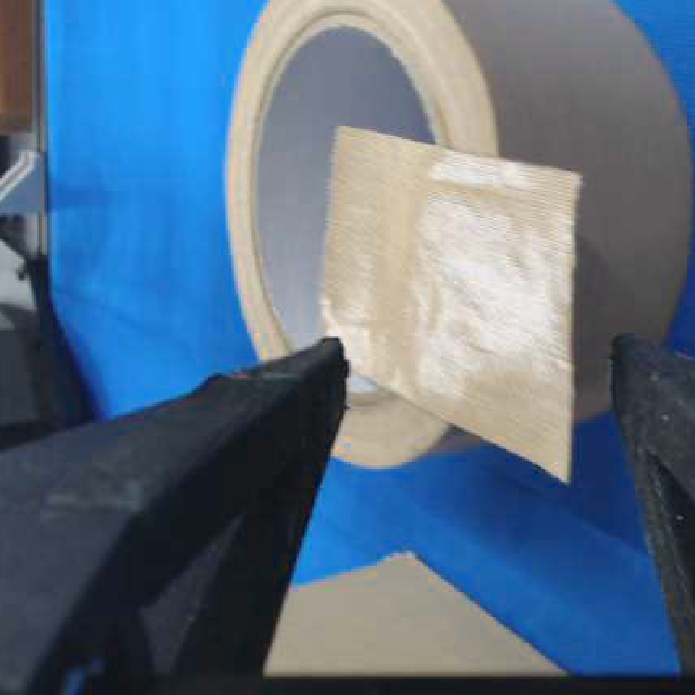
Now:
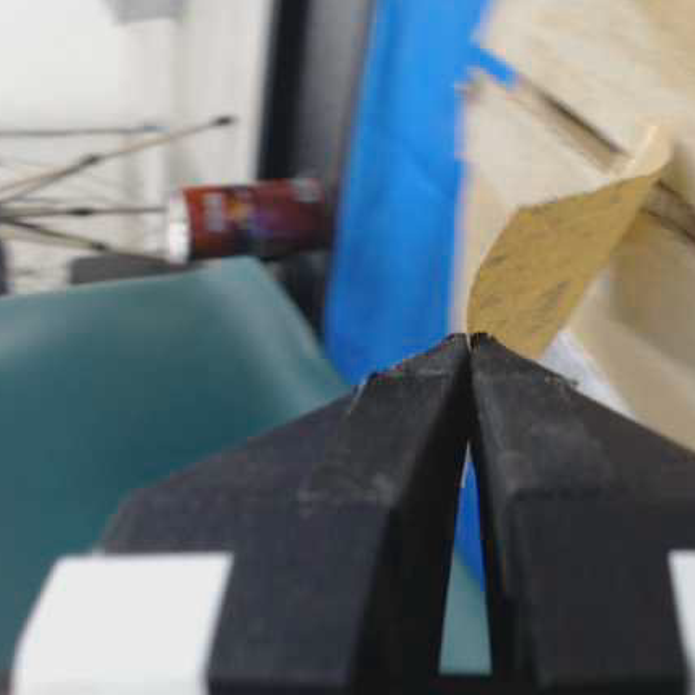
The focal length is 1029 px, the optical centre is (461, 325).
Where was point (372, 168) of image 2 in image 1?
out of view
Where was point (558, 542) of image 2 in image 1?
on the gripper
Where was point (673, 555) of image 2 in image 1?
moved
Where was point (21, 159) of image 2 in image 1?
out of view
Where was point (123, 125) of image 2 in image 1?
out of view
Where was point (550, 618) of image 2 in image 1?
on the gripper
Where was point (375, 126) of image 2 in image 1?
out of view
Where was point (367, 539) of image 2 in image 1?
on the gripper
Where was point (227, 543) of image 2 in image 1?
on the gripper
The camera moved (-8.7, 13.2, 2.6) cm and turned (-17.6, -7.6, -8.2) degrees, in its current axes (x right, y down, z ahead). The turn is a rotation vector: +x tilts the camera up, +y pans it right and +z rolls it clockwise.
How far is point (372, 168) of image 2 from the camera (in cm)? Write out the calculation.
Same point in image 1: out of view, so can't triangulate
Depth by eye ≈ 43.7 cm
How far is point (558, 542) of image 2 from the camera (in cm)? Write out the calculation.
Same point in image 1: it moves with the camera, so can't triangulate
Depth by eye ≈ 7.1 cm
